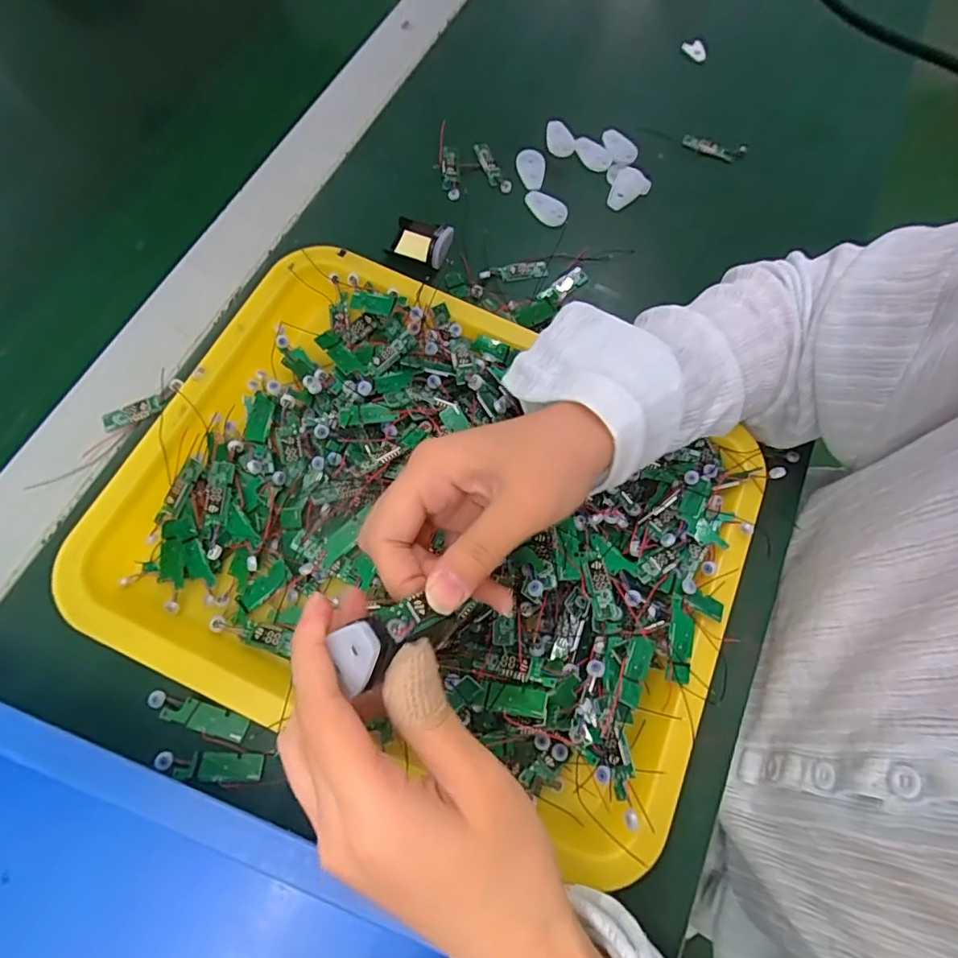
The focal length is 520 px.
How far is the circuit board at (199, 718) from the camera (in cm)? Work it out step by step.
Opposite edges: (164, 707), (244, 737)
Actual span ≈ 4.5 cm
Span in the image = sqrt((244 - 164)^2 + (737 - 707)^2) = 85 px
Depth = focal length * actual span / span in the image = 520 * 4.5 / 85 = 27.5 cm
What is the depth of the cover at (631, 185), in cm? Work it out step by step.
Opposite edges: (607, 206), (650, 180)
Actual span ≈ 4.0 cm
Span in the image = sqrt((650 - 607)^2 + (206 - 180)^2) = 50 px
Depth = focal length * actual span / span in the image = 520 * 4.0 / 50 = 41.6 cm
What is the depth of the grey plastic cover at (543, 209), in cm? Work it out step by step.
Opposite edges: (524, 198), (566, 219)
Actual span ≈ 3.7 cm
Span in the image = sqrt((566 - 524)^2 + (219 - 198)^2) = 47 px
Depth = focal length * actual span / span in the image = 520 * 3.7 / 47 = 40.9 cm
